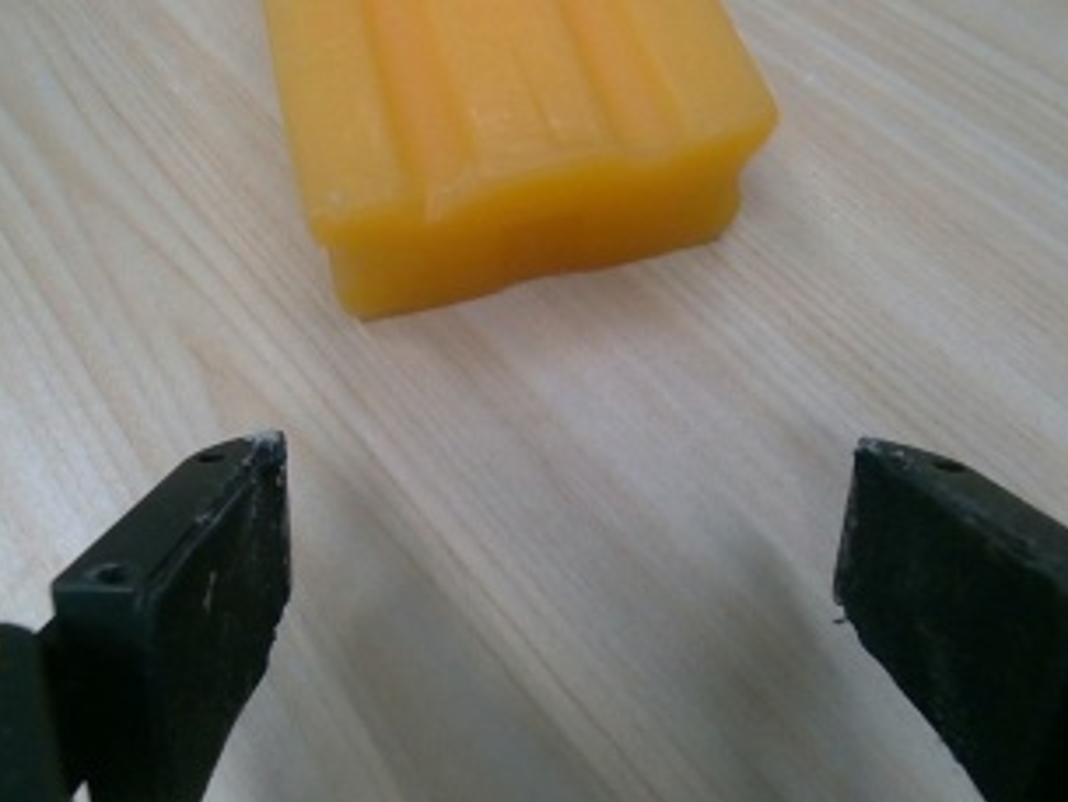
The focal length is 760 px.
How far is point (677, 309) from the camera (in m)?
0.13
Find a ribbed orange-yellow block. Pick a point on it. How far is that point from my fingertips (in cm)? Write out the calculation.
Where the fingertips would meet: pixel (549, 464), depth ≈ 11.2 cm
Ribbed orange-yellow block: pixel (530, 134), depth ≈ 11.1 cm
Forward = object depth - fingertip depth = 11.1 - 11.2 = -0.1 cm
Right of the fingertips ≈ -0.3 cm
Down from the fingertips ≈ -4.8 cm
Distance = sqrt(forward^2 + right^2 + down^2) = sqrt((-0.1)^2 + (-0.3)^2 + (-4.8)^2) = 4.8 cm
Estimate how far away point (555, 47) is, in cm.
11.7
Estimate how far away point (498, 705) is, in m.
0.11
